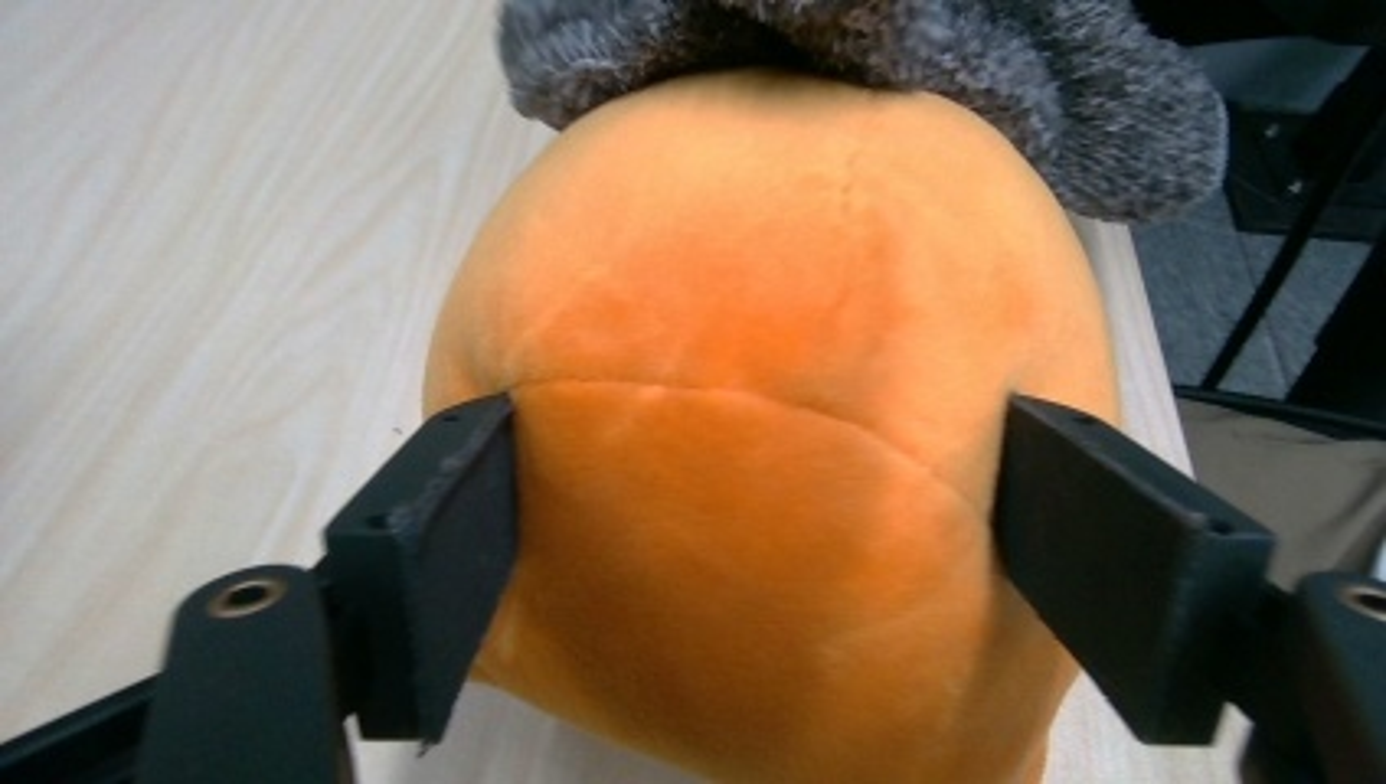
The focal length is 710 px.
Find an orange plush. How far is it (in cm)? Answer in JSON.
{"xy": [773, 285], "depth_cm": 8.1}
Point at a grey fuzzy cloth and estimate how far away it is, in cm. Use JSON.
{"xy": [1090, 89], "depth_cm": 15.0}
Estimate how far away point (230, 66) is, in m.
0.301
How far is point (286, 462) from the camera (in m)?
0.190
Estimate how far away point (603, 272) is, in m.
0.086
